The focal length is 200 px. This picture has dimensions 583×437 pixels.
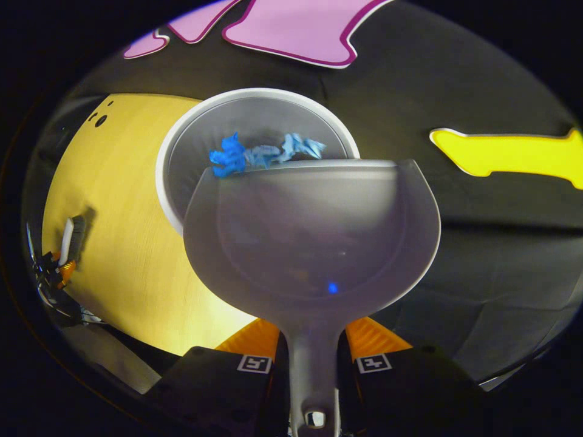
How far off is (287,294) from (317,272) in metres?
0.03

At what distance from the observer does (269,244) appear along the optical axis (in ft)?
0.52

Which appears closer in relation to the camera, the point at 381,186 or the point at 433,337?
the point at 381,186

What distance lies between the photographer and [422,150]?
266 mm

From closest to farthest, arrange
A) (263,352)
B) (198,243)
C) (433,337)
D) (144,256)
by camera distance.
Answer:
(263,352) < (198,243) < (144,256) < (433,337)

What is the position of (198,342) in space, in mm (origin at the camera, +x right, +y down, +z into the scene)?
(-240, 339, 341)

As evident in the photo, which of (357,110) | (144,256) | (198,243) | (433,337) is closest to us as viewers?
(198,243)

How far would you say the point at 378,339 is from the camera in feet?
0.26

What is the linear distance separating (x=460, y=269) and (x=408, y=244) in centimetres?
63.8

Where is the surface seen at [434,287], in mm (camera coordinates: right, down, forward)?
(541, 300, 549)

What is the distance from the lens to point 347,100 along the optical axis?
22.9 centimetres

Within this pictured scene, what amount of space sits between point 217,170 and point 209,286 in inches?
4.75

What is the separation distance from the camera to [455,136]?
0.577 feet

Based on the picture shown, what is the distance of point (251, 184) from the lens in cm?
17.2

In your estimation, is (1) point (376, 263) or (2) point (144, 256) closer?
(1) point (376, 263)

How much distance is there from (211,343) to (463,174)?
699mm

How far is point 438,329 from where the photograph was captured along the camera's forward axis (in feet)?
1.56

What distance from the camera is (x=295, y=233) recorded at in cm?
15.9

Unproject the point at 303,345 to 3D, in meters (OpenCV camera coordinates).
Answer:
(0.005, 0.078, 0.085)

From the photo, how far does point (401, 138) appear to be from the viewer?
264mm

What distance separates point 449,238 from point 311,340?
0.71 meters

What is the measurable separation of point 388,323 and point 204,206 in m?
0.90
